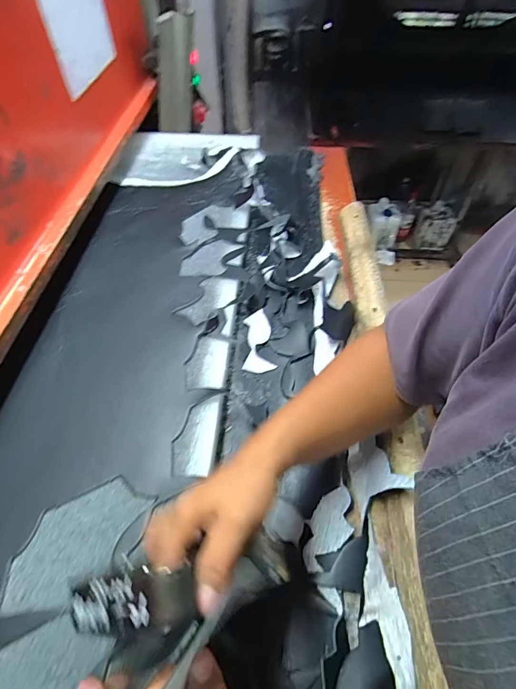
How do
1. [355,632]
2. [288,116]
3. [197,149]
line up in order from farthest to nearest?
[288,116], [197,149], [355,632]

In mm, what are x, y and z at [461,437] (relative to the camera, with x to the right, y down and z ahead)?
(131, 60, 241)

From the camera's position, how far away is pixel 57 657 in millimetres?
311

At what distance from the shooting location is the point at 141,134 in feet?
2.959

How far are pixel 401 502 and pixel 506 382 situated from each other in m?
0.207

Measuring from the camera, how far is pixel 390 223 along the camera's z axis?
2.144m

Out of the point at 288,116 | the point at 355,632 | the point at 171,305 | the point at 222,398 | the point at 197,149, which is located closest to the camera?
the point at 355,632

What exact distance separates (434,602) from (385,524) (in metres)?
0.154

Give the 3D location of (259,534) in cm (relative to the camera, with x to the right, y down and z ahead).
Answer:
(0.1, 14.2, 28.0)

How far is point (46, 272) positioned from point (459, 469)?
54.2 cm

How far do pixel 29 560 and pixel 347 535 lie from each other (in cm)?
30.6

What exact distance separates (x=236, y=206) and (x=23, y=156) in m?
0.354

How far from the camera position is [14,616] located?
0.327 metres

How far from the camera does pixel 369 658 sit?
0.319 metres

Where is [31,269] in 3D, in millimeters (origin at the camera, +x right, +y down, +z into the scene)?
(-305, -100, 503)

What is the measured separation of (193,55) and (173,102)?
0.249 metres

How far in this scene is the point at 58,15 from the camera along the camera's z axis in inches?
21.61

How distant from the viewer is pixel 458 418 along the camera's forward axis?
254 millimetres

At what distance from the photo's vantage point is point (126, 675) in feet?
0.937

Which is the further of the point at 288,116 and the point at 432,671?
the point at 288,116

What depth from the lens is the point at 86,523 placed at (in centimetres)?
37.5

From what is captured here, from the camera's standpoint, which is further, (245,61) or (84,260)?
(245,61)

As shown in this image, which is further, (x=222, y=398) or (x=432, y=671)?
(x=222, y=398)
